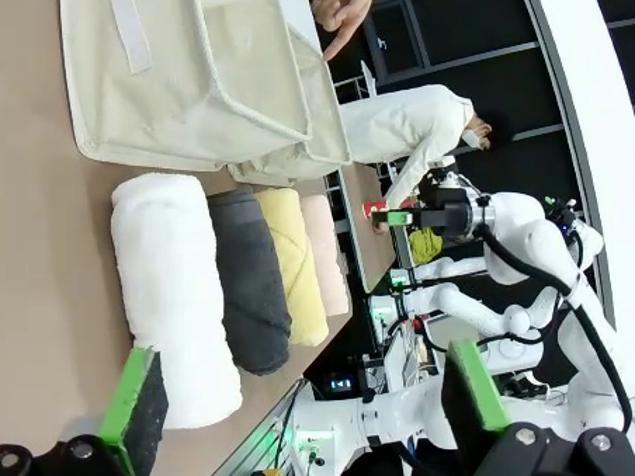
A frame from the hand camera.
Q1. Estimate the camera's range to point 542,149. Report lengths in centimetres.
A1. Depth: 381.6 cm.

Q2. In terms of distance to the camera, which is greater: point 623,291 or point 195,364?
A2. Point 623,291 is further away.

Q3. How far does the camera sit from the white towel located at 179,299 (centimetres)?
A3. Approximately 38.4 cm.

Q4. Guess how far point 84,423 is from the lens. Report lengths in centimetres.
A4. About 32.4 cm.

